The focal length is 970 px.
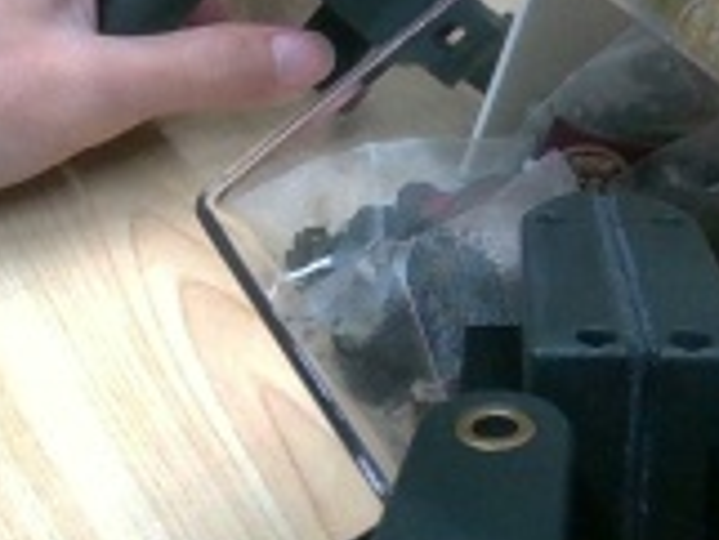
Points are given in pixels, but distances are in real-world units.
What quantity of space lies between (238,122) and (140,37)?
0.166 feet

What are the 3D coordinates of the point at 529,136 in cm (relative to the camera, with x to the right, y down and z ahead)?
(3.1, -2.5, 17.5)

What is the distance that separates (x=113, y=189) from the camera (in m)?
0.278

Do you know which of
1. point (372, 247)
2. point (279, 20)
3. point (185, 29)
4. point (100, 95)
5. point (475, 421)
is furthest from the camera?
point (279, 20)

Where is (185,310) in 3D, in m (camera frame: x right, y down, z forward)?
(-0.042, 0.010, 0.251)

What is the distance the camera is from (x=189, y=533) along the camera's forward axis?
0.213 meters

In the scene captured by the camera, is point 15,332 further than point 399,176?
Yes

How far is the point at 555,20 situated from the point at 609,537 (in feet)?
0.388

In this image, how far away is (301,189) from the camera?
174 mm

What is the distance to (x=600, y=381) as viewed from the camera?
80mm

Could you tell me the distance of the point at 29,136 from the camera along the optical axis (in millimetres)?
243

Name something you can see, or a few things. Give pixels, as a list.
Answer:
- clear box (453, 176)

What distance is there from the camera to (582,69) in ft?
0.579

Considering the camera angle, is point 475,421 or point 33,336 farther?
point 33,336

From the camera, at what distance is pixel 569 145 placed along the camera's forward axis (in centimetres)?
16.8

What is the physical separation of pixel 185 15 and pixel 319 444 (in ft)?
0.406

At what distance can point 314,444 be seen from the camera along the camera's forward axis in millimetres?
227
